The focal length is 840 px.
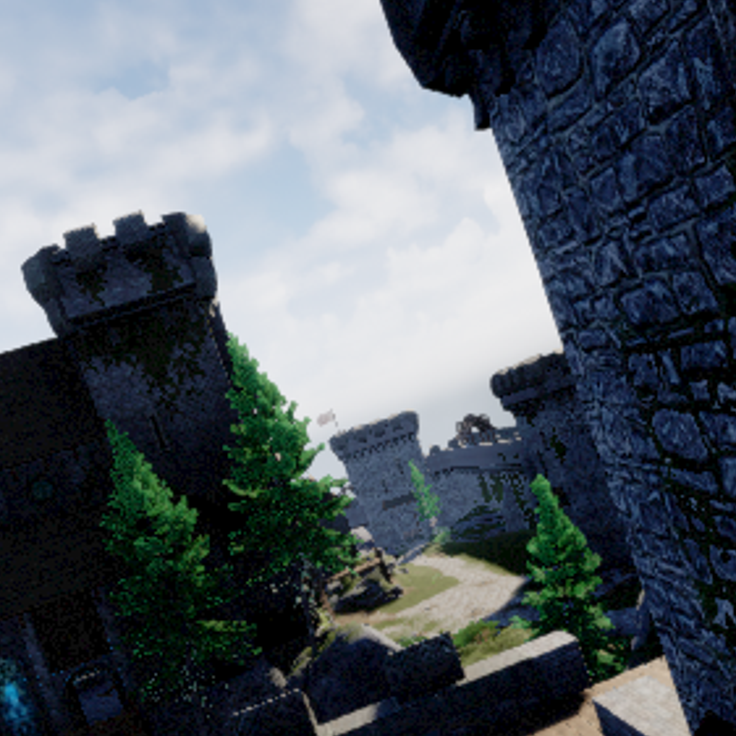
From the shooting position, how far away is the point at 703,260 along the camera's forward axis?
6.64m

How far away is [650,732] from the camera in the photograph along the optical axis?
35.0 feet

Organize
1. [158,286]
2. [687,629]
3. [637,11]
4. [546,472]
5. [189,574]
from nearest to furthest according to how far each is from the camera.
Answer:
[637,11] → [687,629] → [189,574] → [158,286] → [546,472]

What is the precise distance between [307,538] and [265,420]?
16.3ft

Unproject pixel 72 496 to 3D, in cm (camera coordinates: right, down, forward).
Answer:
(-1311, 598, 3813)

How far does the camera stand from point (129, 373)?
3914 centimetres

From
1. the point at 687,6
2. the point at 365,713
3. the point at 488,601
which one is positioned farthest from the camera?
the point at 488,601

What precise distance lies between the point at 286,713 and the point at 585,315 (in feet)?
32.8

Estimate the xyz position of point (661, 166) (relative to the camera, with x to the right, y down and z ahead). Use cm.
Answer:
(240, -160, 687)

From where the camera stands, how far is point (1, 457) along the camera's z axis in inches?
1489

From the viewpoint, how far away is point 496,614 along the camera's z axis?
59.1m

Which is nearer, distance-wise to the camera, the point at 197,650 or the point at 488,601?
the point at 197,650

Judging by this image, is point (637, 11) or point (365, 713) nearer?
point (637, 11)

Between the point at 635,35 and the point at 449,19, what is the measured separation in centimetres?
325

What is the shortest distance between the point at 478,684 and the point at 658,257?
1064 cm

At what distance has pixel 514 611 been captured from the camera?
5836 cm

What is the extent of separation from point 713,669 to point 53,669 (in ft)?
105

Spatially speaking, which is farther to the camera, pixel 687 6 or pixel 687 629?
pixel 687 629

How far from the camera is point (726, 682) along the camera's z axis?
26.9 ft

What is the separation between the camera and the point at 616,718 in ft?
38.1

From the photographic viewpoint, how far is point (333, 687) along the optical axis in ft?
107

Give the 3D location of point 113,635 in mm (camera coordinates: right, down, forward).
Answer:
(-10356, 11166, 34274)

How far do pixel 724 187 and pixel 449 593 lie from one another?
68583mm
